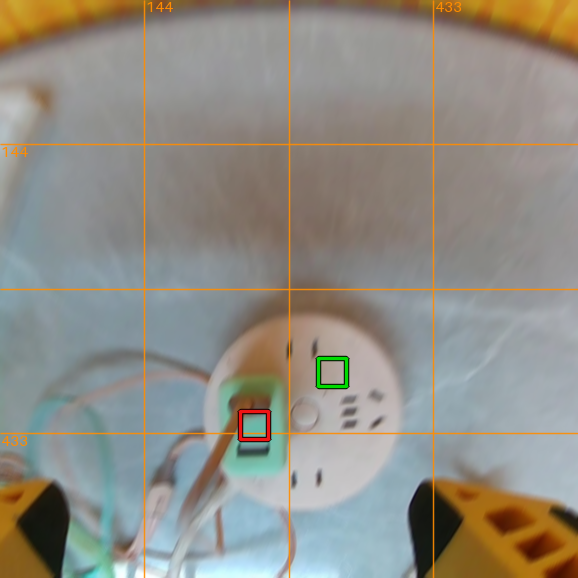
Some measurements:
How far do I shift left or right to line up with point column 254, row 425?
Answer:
right by 1.0 centimeters
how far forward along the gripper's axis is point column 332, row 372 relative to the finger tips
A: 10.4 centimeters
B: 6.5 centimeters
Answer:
A
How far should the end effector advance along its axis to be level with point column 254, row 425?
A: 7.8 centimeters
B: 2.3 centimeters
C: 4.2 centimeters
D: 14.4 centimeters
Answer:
A
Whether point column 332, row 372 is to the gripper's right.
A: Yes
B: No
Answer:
A
